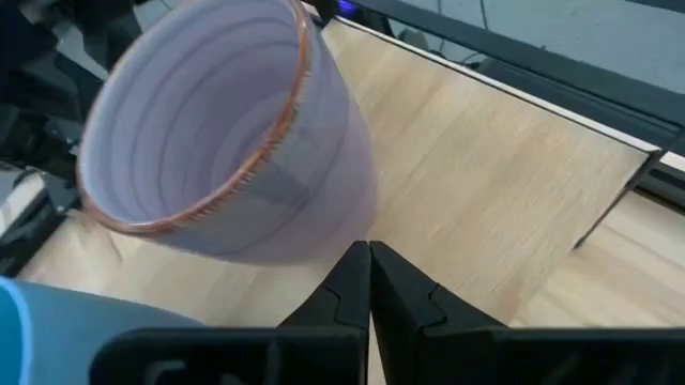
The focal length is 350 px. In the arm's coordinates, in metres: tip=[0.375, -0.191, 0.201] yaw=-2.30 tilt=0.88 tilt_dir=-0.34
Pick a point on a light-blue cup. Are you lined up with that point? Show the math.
Light-blue cup: at (60, 322)
Where the gripper would land, going straight down: (417, 286)
Offset right in the image ≈ -0.084 m
Offset up in the image ≈ -0.020 m
Image right, in the arm's axes = (cos(yaw), sin(yaw)) = (cos(-2.30), sin(-2.30)) = (-0.666, -0.746)
Image up, in the arm's axes = (-sin(yaw), cos(yaw)) = (0.746, -0.666)
Move = offset right × image right + offset up × image up = -0.084 × (-0.666, -0.746) + (-0.020) × (0.746, -0.666) = (0.041, 0.076) m
Goal = tip + move = (0.375, -0.191) + (0.041, 0.076) = (0.416, -0.115) m
Distance to move = √(0.041² + 0.076²) = 0.086 m
Lined up (within 0.02 m)? 0.086 ≥ 0.02, so no
